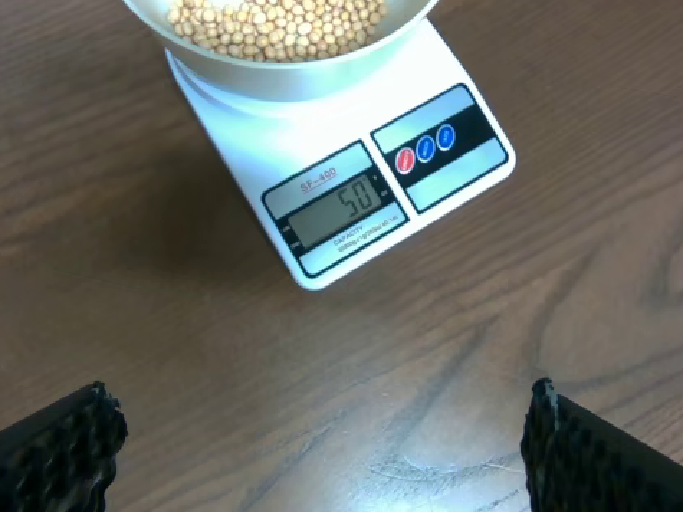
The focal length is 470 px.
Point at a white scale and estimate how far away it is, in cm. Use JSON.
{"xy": [357, 161], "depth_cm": 27.1}
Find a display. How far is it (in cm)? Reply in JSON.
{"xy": [354, 200], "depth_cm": 26.9}
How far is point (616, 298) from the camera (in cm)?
28.5
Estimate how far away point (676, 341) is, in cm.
28.2
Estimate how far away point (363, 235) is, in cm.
26.9
